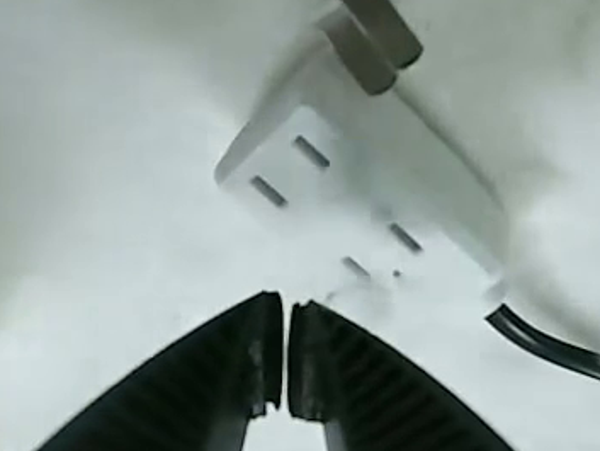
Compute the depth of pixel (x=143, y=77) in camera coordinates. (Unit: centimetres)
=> Roughly 15.5 centimetres
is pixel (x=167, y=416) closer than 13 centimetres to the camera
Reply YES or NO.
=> YES
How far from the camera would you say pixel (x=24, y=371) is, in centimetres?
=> Roughly 21.8 centimetres
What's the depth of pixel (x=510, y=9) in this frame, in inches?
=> Roughly 5.1 inches
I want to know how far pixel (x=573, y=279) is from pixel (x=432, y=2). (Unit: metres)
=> Roughly 0.064 metres
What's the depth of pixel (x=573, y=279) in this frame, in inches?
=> Roughly 6.2 inches
